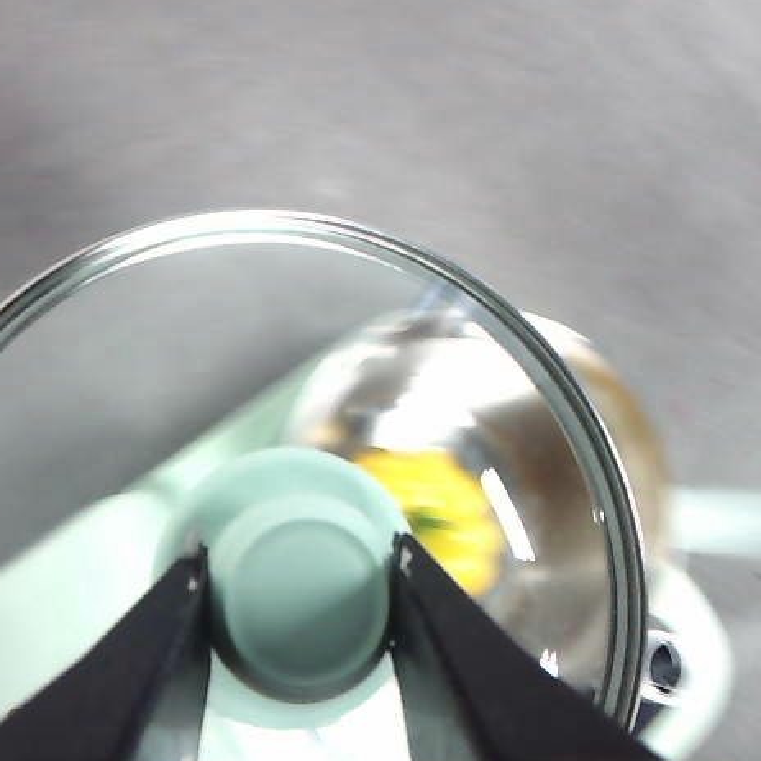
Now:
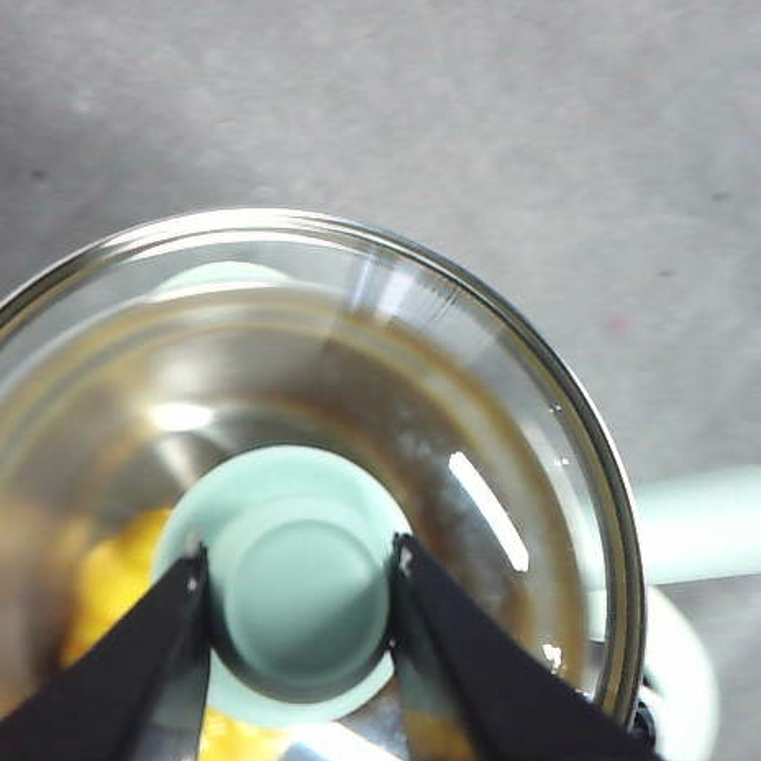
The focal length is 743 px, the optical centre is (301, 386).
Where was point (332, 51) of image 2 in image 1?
[503, 187]
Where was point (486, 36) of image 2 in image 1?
[612, 197]
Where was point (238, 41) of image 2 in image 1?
[440, 169]
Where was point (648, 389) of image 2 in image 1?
[704, 467]
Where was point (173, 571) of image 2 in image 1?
on the gripper
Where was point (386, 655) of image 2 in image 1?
moved
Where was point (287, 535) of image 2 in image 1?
moved
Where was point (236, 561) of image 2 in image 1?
moved
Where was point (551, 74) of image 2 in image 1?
[656, 231]
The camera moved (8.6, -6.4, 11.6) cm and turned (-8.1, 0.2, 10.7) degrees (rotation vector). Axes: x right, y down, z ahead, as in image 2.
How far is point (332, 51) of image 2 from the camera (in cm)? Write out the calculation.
Same point in image 1: (503, 187)
Lens distortion: small
Without the rotation = (503, 187) rotated by (8.1, -0.2, -10.7) degrees = (458, 33)
Parallax in x = 458 - 332 = 126 px
Pixels from centre = 458 - 301 = 157 px
Depth = (focal length × move right - pixels from centre × move ahead) / parallax = (743 × 8.6 - 157 × 11.6) / 126 = (6389.8 - 1821.2) / 126 = 4568.6 / 126 = 36.3 cm
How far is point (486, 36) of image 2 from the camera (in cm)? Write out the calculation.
Same point in image 1: (612, 197)
Lens distortion: small
Without the rotation = (612, 197) rotated by (8.1, -0.2, -10.7) degrees = (573, 23)
Parallax in x = 573 - 486 = 87 px
Pixels from centre = 573 - 301 = 272 px
Depth = (focal length × move right - pixels from centre × move ahead) / parallax = (743 × 8.6 - 272 × 11.6) / 87 = (6389.8 - 3155.2) / 87 = 3234.6 / 87 = 37.2 cm
